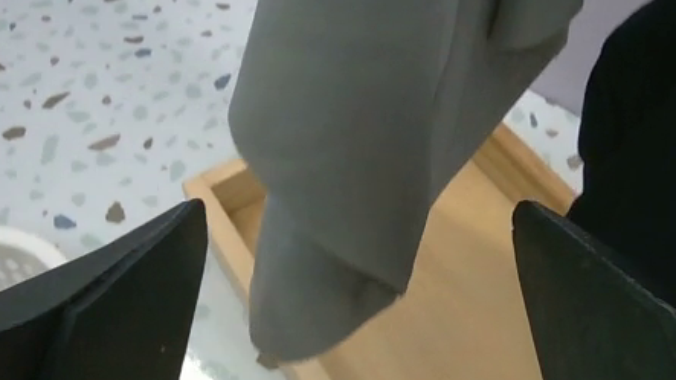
Query: In 3D, how far are the fingertips from the grey underwear at 399,43? Reply in plain English.
Result: Something like 2.4 in.
